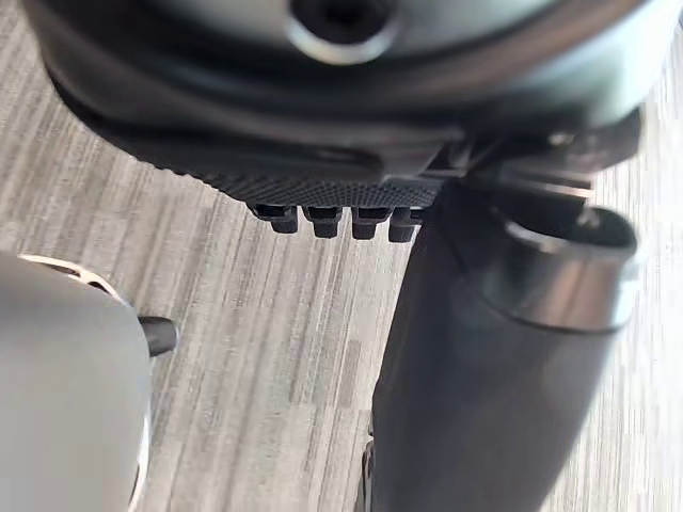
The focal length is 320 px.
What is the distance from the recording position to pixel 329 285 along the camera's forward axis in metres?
0.640

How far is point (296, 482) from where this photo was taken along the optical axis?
1.956 feet

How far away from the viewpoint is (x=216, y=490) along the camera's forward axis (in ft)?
1.769

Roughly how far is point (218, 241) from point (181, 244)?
0.184ft

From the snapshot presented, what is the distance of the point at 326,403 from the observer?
2.056 ft

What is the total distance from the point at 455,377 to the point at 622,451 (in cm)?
150.3

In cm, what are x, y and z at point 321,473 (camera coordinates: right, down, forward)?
(-6.4, 38.9, 61.8)

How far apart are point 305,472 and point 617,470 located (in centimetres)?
112.1

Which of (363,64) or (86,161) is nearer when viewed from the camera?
(363,64)

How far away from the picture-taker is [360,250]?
676mm

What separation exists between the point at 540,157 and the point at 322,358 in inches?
24.25

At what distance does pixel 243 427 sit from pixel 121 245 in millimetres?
364

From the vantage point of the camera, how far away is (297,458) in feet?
1.964

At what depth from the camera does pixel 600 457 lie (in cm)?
103.0

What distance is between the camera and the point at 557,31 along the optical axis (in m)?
0.037

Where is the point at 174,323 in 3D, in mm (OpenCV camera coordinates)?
(-296, 83, 523)

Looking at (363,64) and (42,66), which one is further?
(42,66)

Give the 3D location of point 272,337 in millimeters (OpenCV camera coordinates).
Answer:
(-152, 119, 587)

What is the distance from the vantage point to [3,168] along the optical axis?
0.448 meters

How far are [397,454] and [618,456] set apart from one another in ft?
4.824

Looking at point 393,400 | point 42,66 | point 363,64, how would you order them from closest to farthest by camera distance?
point 363,64
point 393,400
point 42,66

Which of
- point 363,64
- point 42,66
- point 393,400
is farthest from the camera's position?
point 42,66

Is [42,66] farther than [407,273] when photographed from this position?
Yes
